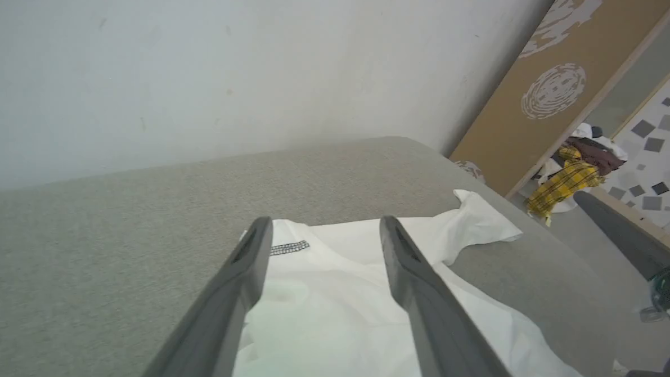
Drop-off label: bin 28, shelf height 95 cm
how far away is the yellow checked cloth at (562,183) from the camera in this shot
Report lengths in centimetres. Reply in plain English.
Roughly 102.0 cm.

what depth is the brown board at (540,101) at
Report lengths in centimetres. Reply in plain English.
73.9 cm or so.

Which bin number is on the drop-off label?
The drop-off label says bin 28.

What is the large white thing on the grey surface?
A white garment

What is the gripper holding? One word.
Nothing

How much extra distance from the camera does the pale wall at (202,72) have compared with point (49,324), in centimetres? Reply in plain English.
Roughly 22.7 cm.

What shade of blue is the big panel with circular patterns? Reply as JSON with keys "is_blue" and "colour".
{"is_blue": false, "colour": "brown"}

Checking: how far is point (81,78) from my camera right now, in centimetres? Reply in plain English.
I'd say 31.6 cm.

